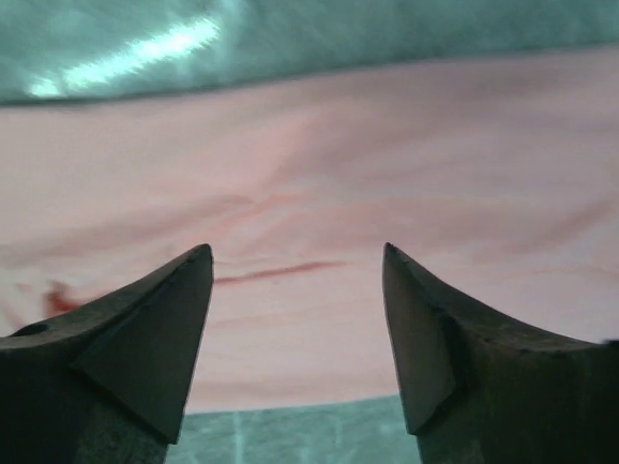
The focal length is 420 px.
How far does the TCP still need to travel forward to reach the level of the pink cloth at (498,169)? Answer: Approximately 3.1 in.
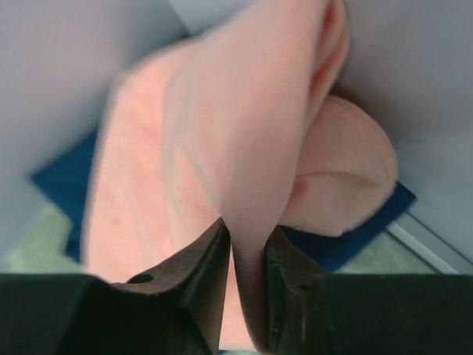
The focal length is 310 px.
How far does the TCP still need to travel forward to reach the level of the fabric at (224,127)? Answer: Approximately 1.2 in.
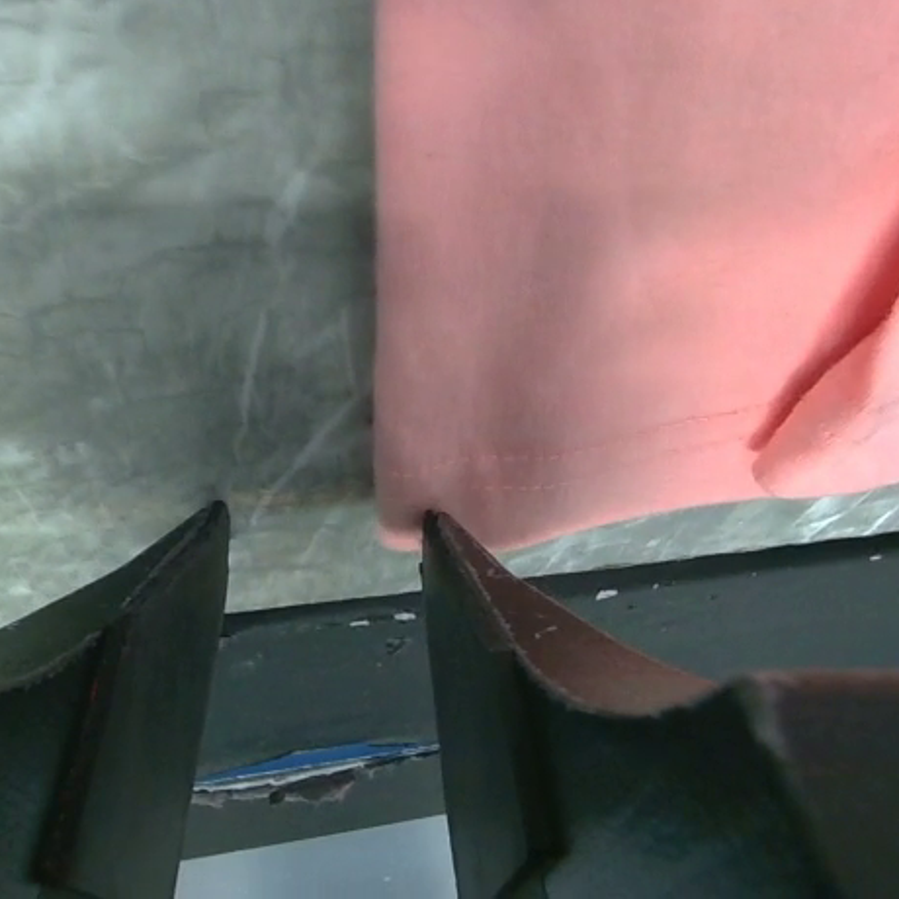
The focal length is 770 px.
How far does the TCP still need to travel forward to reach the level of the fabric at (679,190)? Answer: Approximately 0.7 in.
